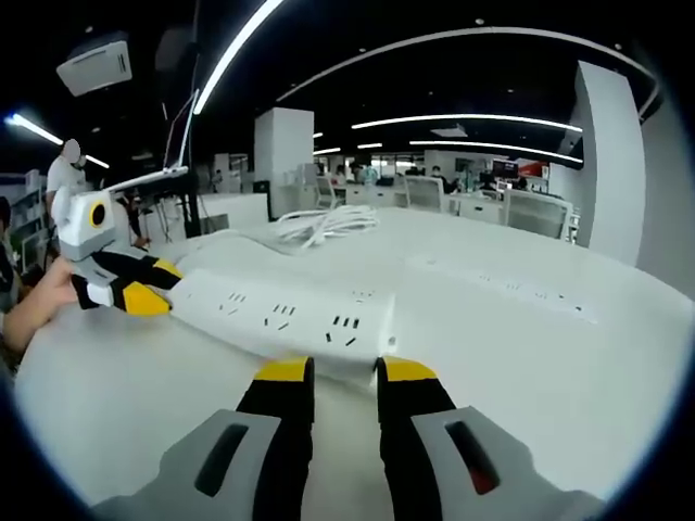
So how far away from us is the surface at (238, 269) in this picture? That's 29.9 cm.
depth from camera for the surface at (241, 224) Depth: 190.4 cm.
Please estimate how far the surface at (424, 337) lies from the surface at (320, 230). Close to 27.2 cm.
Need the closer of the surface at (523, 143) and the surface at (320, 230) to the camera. The surface at (320, 230) is in front.
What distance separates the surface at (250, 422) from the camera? Around 5.6 cm.
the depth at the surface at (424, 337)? The depth is 16.7 cm.
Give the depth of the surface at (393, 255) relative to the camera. 34.9 cm or so.
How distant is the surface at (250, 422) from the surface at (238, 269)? That's roughly 27.4 cm.
